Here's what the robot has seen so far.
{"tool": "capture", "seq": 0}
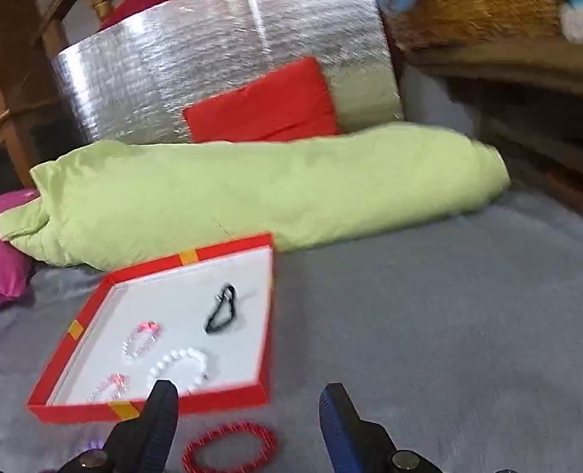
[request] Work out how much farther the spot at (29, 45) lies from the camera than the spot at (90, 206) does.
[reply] The gap is 14 inches.
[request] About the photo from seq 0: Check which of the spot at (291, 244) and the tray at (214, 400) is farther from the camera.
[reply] Probably the spot at (291, 244).
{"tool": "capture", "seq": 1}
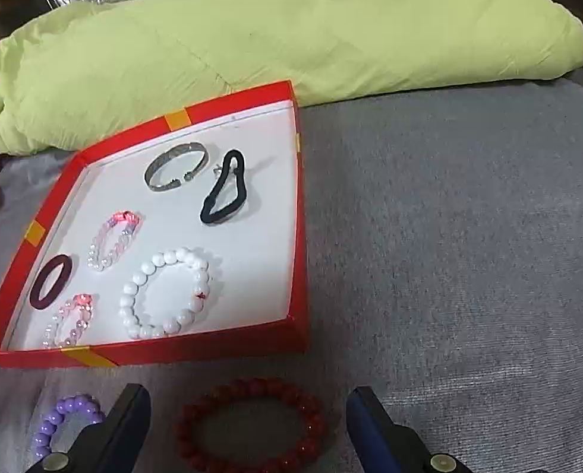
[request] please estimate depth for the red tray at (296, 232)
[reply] 8 inches or so.
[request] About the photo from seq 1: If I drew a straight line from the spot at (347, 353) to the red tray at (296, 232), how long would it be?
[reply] The distance is about 3 inches.
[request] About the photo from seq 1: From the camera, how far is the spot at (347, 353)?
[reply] 7 inches from the camera.
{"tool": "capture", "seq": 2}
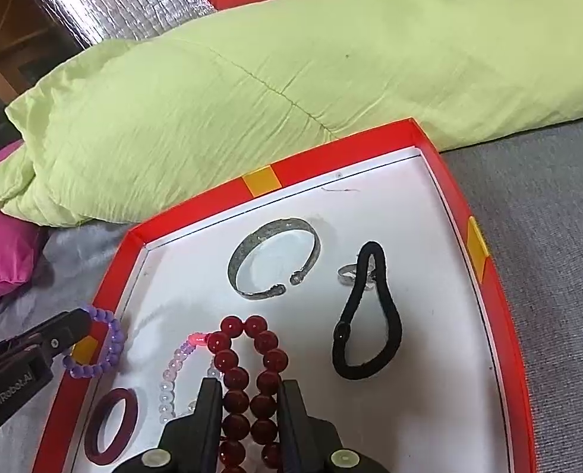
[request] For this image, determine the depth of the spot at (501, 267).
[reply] About 6 inches.
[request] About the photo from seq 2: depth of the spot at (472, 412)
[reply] I'd estimate 5 inches.
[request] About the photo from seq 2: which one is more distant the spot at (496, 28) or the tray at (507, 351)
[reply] The spot at (496, 28) is deeper.
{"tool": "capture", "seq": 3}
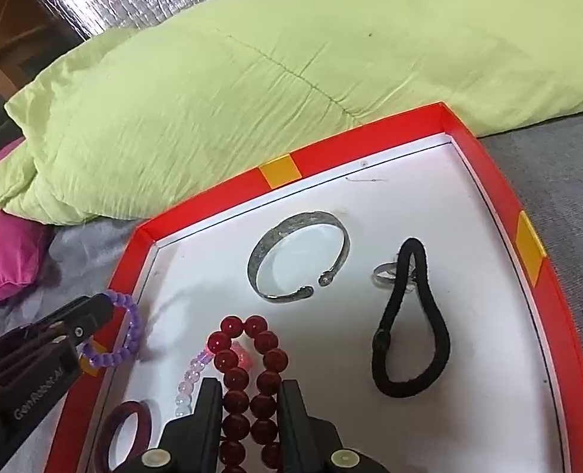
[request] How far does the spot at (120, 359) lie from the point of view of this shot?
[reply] I'd say 8 inches.
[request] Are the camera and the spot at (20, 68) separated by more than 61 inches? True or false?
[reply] false
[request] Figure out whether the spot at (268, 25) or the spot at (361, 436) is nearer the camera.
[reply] The spot at (361, 436) is the nearer one.
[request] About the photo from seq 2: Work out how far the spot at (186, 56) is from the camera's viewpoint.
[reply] The depth is 11 inches.
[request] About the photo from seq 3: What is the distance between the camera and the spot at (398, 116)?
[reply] I'd say 9 inches.
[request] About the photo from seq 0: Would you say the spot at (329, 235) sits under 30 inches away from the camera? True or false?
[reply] true
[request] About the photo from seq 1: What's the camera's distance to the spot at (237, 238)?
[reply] Around 9 inches.
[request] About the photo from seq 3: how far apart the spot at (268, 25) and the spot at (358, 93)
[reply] It comes to 3 inches.
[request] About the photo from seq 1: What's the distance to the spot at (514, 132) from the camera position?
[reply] It's roughly 10 inches from the lens.
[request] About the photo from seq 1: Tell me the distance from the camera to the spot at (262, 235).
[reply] Somewhere near 9 inches.
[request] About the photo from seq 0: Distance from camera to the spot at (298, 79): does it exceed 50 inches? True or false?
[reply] false
